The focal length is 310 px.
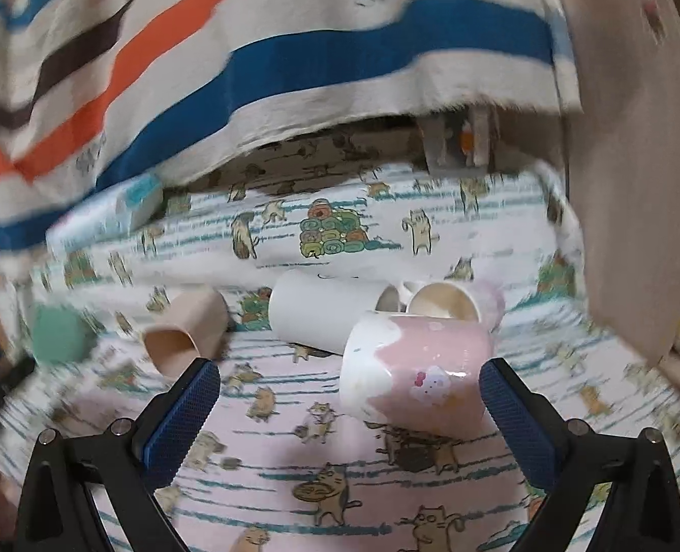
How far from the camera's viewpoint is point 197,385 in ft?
0.300

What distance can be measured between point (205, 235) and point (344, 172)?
0.202 metres

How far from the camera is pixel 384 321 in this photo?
206 mm

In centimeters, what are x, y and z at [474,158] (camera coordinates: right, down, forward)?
(14.8, -12.9, 30.3)

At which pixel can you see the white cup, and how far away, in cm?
(326, 313), 28.5 cm

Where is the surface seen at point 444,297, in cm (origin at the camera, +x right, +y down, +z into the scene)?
(10.0, 2.1, 28.8)

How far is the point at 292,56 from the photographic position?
0.252m

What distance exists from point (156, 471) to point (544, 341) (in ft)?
1.122

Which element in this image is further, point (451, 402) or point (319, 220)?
point (319, 220)

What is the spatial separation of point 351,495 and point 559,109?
40.3 cm

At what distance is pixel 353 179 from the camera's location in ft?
1.285

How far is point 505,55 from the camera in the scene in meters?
0.209

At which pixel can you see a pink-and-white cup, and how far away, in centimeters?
(417, 374), 17.5 centimeters

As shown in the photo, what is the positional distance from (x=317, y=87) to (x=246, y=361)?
301 millimetres

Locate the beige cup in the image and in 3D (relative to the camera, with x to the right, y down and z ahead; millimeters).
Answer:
(186, 328), at (-154, 53, 283)

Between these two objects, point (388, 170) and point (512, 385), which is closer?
point (512, 385)

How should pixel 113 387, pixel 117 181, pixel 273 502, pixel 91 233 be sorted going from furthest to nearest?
pixel 117 181 → pixel 91 233 → pixel 113 387 → pixel 273 502

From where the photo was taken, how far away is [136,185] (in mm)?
376

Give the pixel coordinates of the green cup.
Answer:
[59, 333]

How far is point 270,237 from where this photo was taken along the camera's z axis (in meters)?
0.342

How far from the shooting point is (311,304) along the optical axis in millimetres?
292
